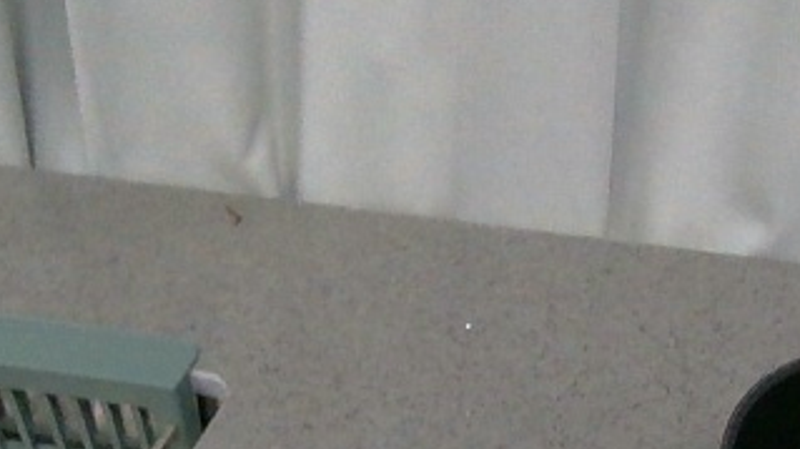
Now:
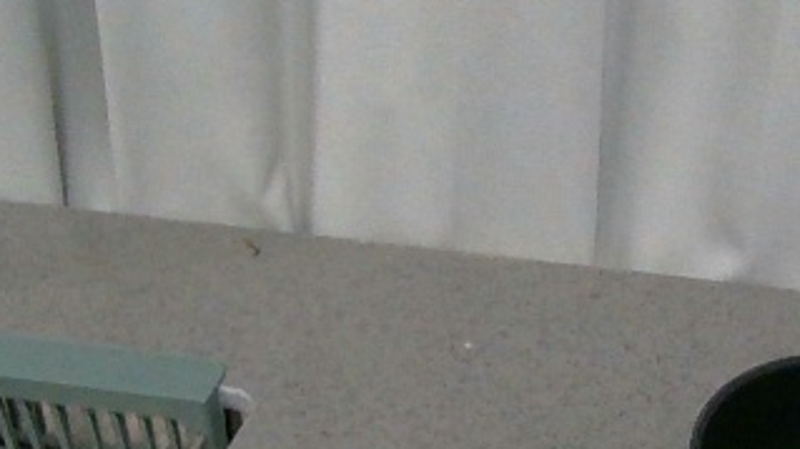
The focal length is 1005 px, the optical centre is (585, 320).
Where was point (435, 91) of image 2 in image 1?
[433, 44]
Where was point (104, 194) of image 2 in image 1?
[73, 154]
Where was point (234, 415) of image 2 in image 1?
[209, 401]
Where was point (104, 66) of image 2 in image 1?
[67, 13]
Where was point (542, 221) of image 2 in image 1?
[551, 190]
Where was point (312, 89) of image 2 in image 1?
[297, 40]
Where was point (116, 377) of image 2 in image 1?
[79, 360]
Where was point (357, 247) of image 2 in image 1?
[348, 215]
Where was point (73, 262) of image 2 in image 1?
[37, 229]
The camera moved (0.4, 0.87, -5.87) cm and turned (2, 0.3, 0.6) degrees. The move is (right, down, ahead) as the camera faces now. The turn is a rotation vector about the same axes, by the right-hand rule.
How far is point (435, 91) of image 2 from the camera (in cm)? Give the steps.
In image 1: (433, 44)
Lens distortion: small
With the camera's turn undone = (433, 44) rotated by (-2, -0.3, -0.6) degrees = (426, 83)
Disparity in x = 426 - 435 = -9 px, too small to triangulate
Depth by eye: about 65.3 cm
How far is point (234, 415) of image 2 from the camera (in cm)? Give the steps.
In image 1: (209, 401)
Lens distortion: small
With the camera's turn undone = (209, 401) rotated by (-2, -0.3, -0.6) degrees = (203, 441)
Disparity in x = 203 - 234 = -31 px
Pixels from centre = 203 - 585 = -382 px
Depth = (focal length * move right - pixels from centre * move ahead) / disparity = (1005 * 0.4 - (-382) * (-5.87)) / (-31) = (402 - 2242.34) / (-31) = -1840.34 / (-31) = 59.4 cm
